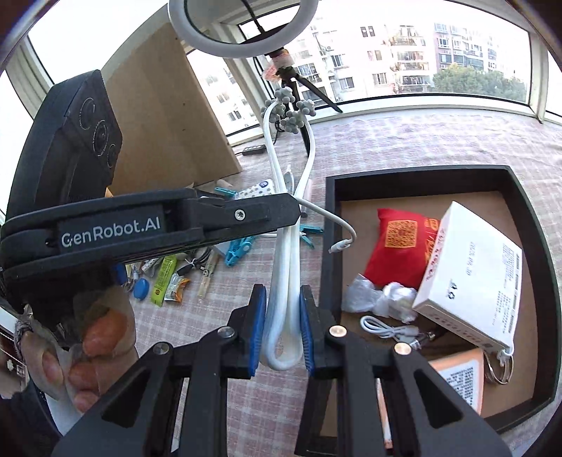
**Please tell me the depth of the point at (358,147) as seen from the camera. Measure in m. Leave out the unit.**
0.381

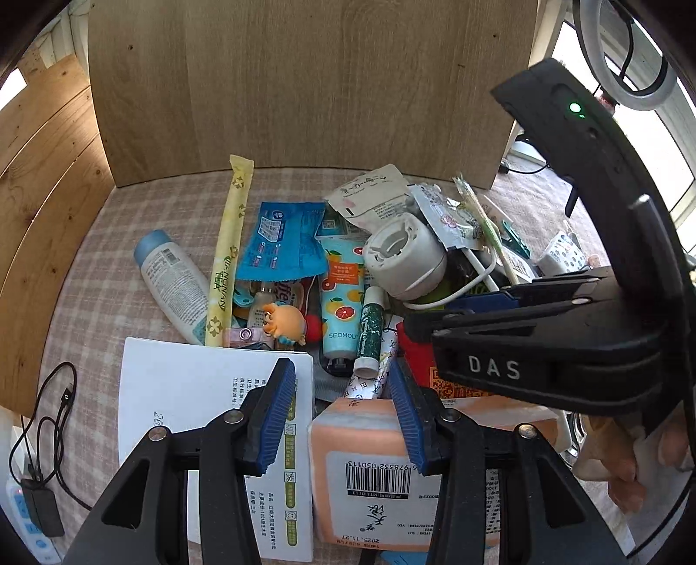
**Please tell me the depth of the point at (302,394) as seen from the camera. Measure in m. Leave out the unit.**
0.132

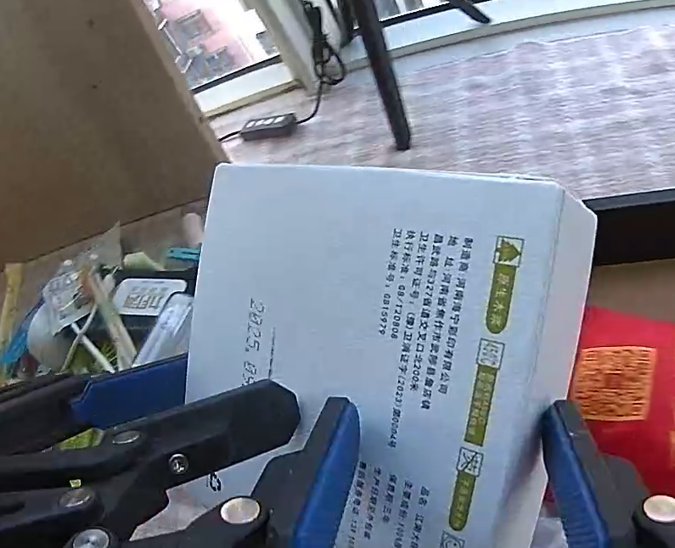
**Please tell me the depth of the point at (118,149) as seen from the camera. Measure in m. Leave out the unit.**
0.474

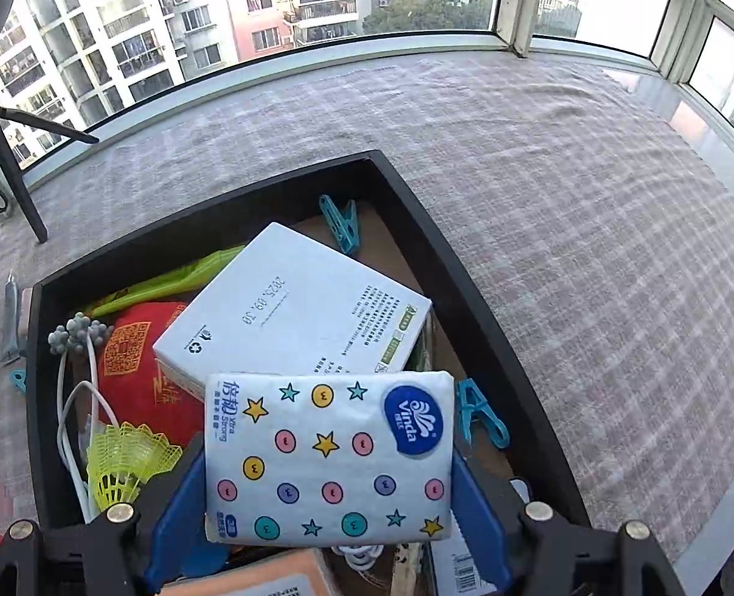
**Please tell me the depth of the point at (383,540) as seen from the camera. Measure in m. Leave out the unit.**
0.089

